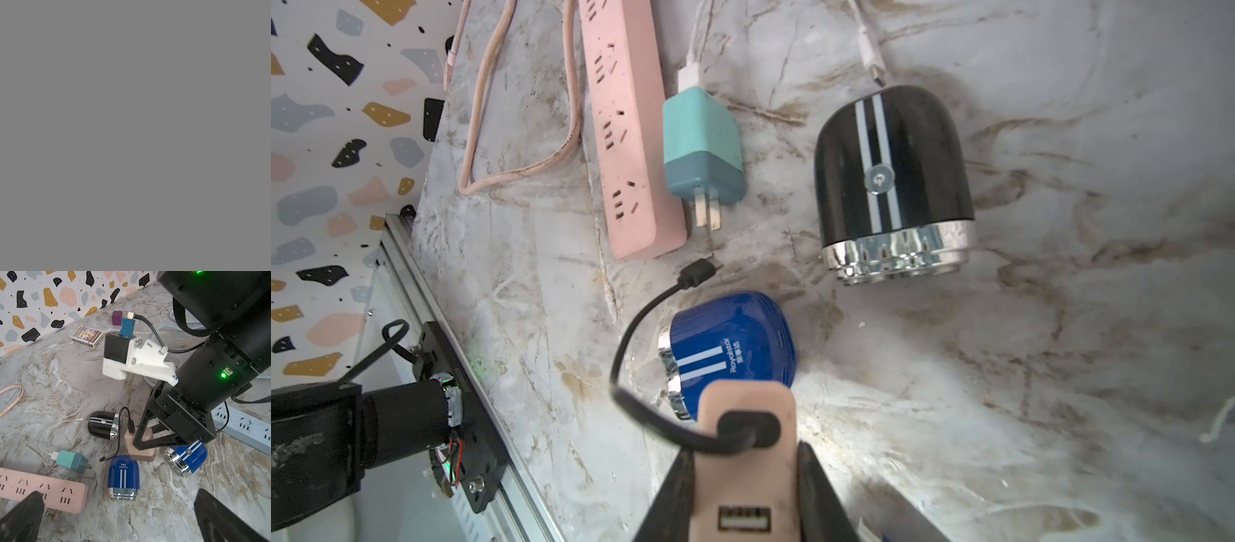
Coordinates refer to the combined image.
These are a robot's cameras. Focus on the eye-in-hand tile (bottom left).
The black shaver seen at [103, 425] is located 21.9 centimeters from the end effector's fingertips.
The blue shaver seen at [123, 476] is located 17.6 centimeters from the end effector's fingertips.
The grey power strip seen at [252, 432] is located 31.9 centimeters from the end effector's fingertips.
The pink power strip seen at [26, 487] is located 24.8 centimeters from the end effector's fingertips.
